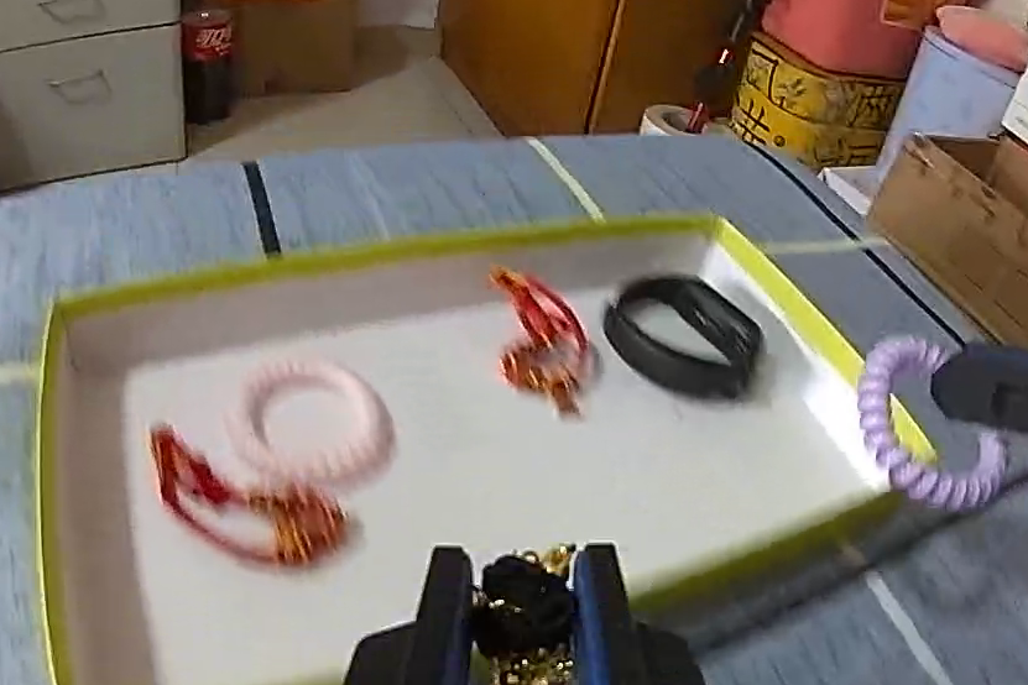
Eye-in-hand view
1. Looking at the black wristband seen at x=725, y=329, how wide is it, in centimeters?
6.5 centimeters.
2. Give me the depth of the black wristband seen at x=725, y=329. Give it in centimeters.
30.3 centimeters.
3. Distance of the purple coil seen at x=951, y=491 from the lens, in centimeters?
17.3 centimeters.
